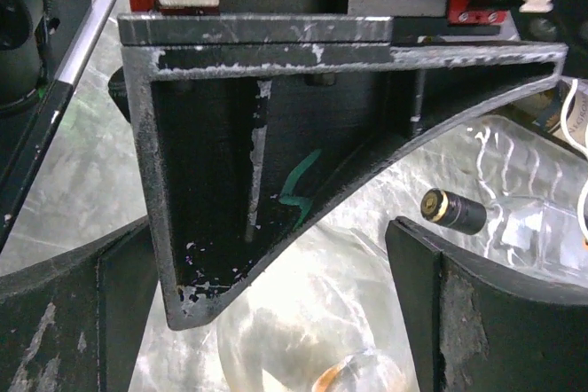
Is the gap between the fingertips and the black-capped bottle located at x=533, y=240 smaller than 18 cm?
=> no
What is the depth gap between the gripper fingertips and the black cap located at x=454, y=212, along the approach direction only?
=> about 9.5 cm
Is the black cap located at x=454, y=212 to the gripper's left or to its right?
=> right
